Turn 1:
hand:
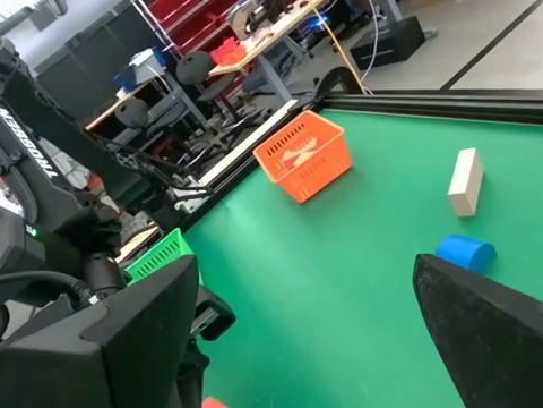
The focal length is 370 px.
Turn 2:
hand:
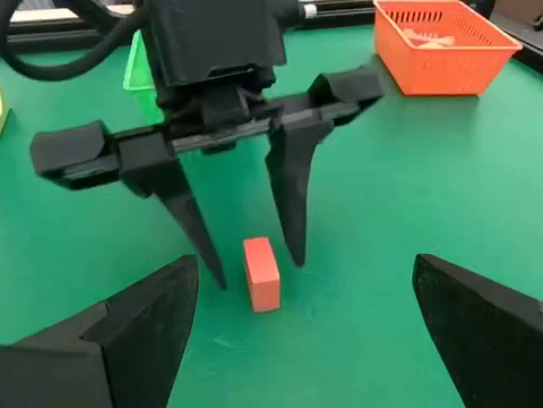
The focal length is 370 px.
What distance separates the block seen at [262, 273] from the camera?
approximately 0.194 m
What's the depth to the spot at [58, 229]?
approximately 0.250 m
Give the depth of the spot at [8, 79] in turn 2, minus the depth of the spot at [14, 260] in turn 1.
0.157 m
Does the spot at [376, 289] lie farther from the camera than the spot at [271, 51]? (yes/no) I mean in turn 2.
yes
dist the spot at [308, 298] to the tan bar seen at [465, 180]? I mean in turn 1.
approximately 0.182 m
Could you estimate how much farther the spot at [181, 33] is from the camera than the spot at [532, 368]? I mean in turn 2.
approximately 0.071 m
